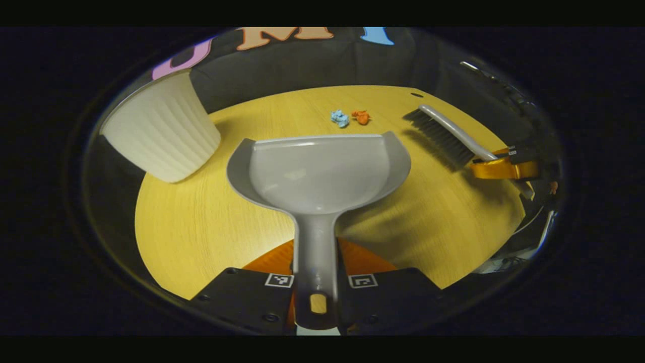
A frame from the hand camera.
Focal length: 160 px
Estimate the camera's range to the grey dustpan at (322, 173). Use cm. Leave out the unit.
19.7
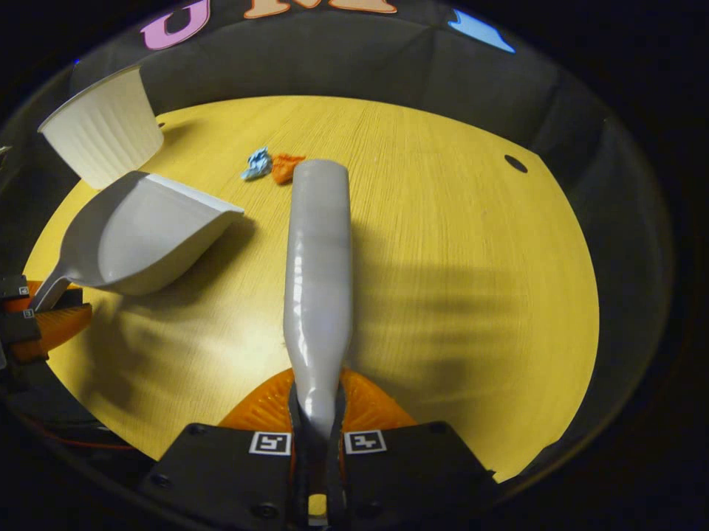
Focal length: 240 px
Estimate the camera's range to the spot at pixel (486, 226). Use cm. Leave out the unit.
22.2
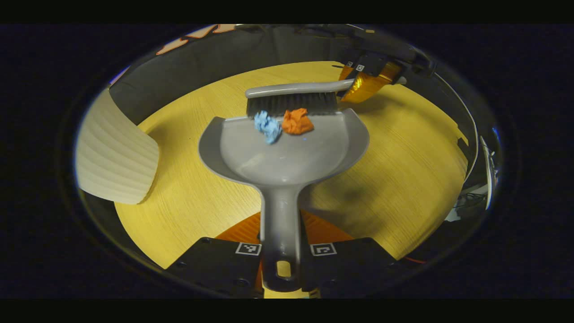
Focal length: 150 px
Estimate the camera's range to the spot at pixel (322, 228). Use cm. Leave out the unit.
10.0
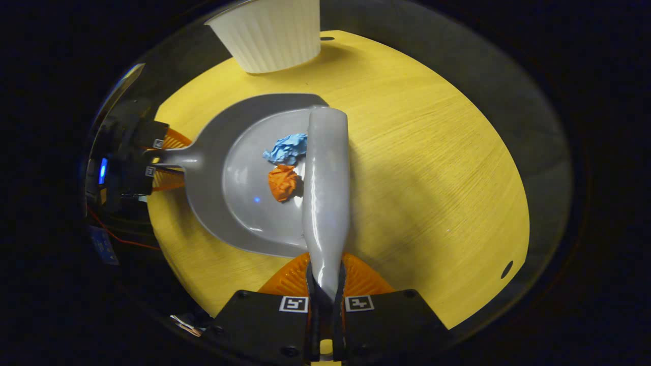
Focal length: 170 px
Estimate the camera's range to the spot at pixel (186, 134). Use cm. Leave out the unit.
24.0
